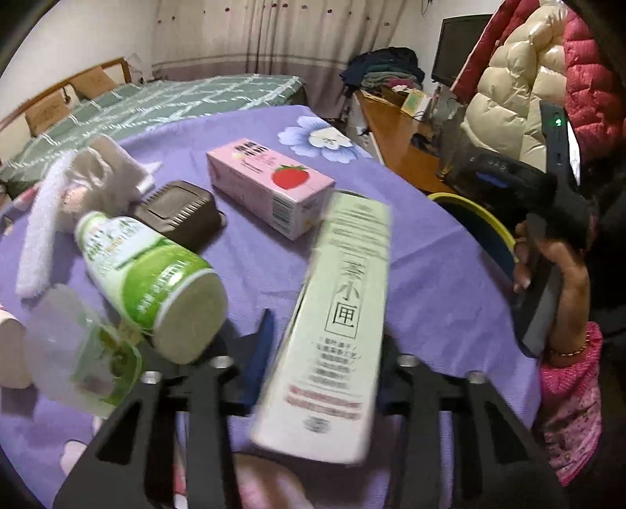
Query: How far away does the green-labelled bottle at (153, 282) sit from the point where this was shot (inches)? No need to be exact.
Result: 4 inches.
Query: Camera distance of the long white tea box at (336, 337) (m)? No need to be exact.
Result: 0.07 meters.
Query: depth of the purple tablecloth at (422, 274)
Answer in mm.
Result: 190 millimeters.
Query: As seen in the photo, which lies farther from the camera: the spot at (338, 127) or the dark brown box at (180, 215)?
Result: The spot at (338, 127).
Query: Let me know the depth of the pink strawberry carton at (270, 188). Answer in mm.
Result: 173 millimeters.
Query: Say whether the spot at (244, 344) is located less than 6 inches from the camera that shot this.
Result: Yes.
